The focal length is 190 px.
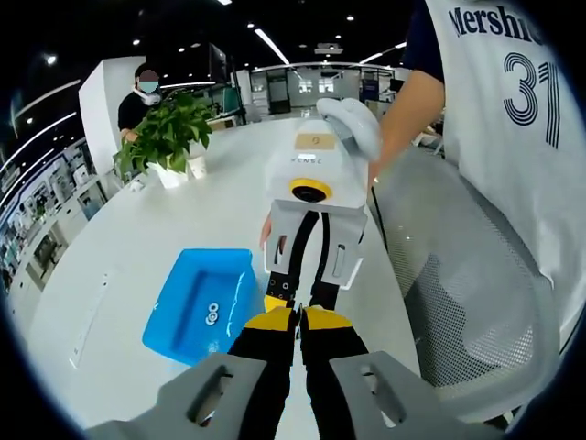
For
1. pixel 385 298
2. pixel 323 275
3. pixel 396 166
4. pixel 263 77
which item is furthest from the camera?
pixel 263 77

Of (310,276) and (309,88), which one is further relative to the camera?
(309,88)

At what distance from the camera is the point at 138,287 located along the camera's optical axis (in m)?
0.263

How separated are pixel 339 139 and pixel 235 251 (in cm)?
20.5

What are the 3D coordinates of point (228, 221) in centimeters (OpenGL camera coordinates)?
(-14.8, 0.0, -40.5)

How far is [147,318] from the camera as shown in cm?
21.5

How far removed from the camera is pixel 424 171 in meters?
0.275

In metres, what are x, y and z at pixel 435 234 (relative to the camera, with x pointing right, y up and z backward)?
(0.213, -0.019, -0.241)

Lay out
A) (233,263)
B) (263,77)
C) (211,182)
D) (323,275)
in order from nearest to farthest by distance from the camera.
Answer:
(323,275) < (233,263) < (211,182) < (263,77)

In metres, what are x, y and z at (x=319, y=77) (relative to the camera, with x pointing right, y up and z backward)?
(0.656, 4.170, -4.465)

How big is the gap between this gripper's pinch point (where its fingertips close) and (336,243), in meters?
0.065

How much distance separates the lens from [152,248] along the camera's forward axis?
1.147ft

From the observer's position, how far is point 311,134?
114mm

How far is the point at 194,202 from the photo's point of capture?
49.5 centimetres

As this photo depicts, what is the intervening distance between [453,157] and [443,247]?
0.140 metres

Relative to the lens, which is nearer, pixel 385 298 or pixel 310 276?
pixel 385 298

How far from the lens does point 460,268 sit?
182 mm

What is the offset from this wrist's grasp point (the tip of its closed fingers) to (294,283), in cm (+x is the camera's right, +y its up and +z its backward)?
(-0.5, 0.6, -4.4)

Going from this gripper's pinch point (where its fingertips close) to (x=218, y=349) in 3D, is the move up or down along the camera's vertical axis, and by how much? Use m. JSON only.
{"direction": "down", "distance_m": 0.101}

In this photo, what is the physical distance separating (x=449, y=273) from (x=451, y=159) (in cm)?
17.3

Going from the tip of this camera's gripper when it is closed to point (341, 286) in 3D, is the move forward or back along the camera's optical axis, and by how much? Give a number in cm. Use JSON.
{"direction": "forward", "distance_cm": 3.1}

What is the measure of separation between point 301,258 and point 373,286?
0.476 feet

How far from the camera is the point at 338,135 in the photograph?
0.381 ft

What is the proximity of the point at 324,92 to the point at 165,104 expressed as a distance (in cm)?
555.9

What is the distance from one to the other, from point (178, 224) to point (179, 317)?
0.880ft

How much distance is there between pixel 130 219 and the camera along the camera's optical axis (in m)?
0.468

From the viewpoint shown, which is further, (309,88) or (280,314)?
(309,88)
